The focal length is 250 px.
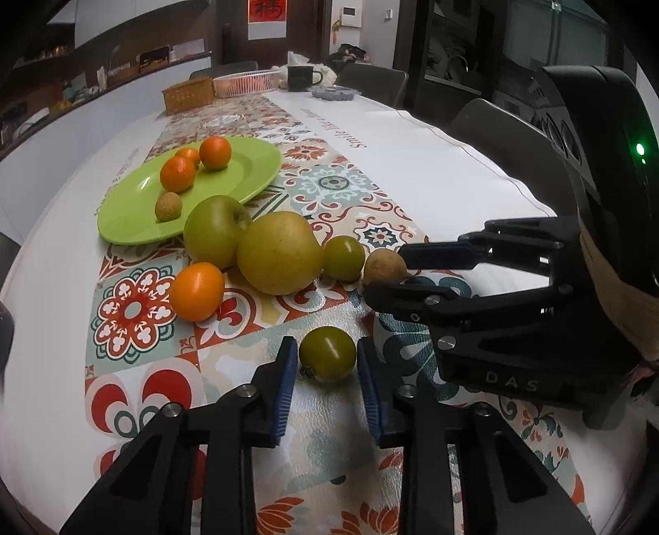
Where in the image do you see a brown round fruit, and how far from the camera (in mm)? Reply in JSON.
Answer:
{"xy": [384, 268], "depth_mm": 148}

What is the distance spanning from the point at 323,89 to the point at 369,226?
60.5 cm

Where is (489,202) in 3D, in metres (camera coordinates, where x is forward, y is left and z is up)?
(0.264, -0.206, 0.098)

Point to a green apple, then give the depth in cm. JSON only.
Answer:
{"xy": [214, 230], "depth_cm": 14.2}

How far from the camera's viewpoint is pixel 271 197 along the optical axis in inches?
9.17

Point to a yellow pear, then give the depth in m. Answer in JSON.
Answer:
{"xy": [278, 253], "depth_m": 0.131}

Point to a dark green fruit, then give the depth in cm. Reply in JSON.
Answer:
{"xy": [327, 358], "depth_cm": 11.2}

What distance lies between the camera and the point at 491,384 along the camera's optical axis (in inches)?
2.66

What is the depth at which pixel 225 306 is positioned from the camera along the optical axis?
0.504ft

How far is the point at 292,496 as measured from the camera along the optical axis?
0.287ft

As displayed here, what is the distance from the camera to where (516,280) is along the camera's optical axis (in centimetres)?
18.2

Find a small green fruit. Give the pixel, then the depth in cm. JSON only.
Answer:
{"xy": [342, 257], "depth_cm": 15.7}

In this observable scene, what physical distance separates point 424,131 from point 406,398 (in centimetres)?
52.5

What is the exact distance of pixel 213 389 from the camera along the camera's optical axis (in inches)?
4.72

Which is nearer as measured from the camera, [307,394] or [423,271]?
[307,394]

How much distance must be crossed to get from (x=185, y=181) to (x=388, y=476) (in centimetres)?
29.6

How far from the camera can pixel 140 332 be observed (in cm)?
13.5

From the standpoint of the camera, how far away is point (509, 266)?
126 mm

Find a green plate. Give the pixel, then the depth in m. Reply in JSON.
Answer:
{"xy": [255, 173], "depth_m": 0.236}

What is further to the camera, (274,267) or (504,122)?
(504,122)

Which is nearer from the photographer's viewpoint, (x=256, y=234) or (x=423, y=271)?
(x=256, y=234)

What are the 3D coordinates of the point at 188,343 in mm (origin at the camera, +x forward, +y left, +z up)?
(136, 85, -39)

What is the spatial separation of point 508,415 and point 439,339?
9.7cm
